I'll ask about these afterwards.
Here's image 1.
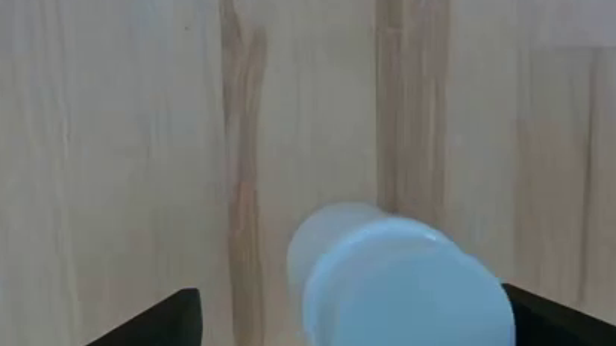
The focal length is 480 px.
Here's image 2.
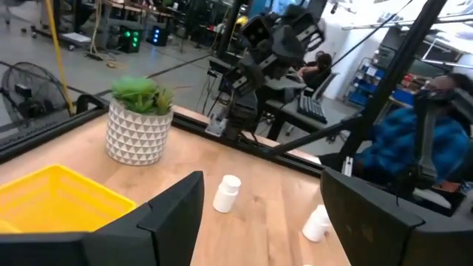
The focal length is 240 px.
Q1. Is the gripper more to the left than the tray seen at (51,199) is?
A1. No.

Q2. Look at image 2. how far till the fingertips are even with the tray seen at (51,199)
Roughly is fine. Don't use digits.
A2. Two hundred twenty millimetres.

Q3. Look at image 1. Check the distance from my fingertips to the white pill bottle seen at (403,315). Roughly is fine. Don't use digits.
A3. Twenty-four millimetres.

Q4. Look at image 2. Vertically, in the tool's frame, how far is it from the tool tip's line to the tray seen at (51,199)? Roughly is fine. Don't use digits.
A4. Down by one hundred sixty-eight millimetres.

